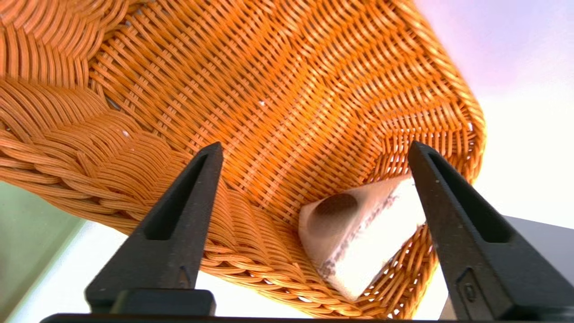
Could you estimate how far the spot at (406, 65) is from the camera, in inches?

It's roughly 8.3 in from the lens.

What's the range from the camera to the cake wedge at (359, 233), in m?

It's roughly 0.180 m from the lens.

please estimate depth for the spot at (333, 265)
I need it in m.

I'd estimate 0.179 m.

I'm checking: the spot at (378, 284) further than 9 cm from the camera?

Yep

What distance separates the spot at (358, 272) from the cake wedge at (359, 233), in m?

Straight line: 0.025 m.

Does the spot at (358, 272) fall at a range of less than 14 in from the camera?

Yep

